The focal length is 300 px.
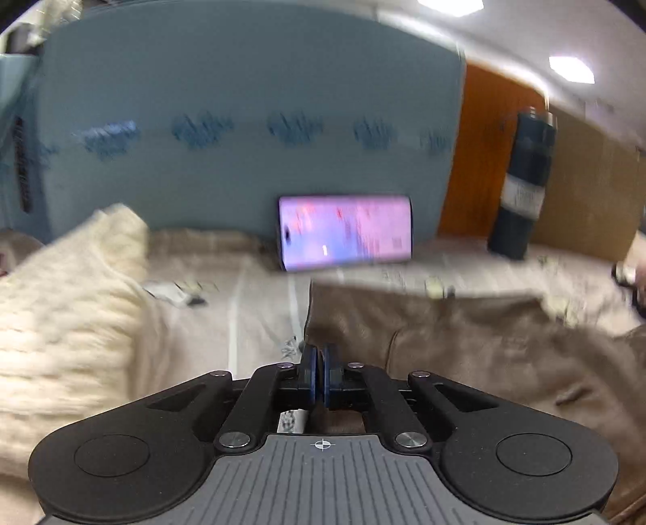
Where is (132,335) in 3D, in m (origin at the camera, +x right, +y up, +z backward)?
(-0.090, -0.026, -0.118)

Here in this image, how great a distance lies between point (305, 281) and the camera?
0.272 meters

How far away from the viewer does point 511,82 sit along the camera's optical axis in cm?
29.9

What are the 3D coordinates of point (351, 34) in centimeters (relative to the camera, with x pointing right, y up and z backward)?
(2.4, 23.4, -21.9)

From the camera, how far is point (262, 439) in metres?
0.061

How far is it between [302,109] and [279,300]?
174mm

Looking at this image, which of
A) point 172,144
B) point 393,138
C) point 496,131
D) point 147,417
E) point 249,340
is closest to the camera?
point 147,417

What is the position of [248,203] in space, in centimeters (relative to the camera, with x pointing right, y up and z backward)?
(-7.5, 7.2, -27.5)

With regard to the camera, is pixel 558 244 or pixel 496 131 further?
pixel 558 244

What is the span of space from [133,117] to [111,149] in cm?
3.5

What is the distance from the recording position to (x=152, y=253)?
0.797ft

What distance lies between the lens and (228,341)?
192mm

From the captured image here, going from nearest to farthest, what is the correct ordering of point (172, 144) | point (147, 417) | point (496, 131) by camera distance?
point (147, 417)
point (172, 144)
point (496, 131)

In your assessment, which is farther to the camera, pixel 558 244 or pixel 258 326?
pixel 558 244

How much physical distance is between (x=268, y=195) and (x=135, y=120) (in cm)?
14.9

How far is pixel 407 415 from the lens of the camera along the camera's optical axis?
0.069 metres

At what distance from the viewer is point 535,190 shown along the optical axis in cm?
32.2

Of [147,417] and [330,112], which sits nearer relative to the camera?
[147,417]

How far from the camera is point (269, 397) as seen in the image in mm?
80

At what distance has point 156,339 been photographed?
0.178 meters

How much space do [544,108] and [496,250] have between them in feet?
0.815

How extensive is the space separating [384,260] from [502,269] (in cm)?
16.5

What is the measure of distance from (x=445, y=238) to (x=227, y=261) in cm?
30.1
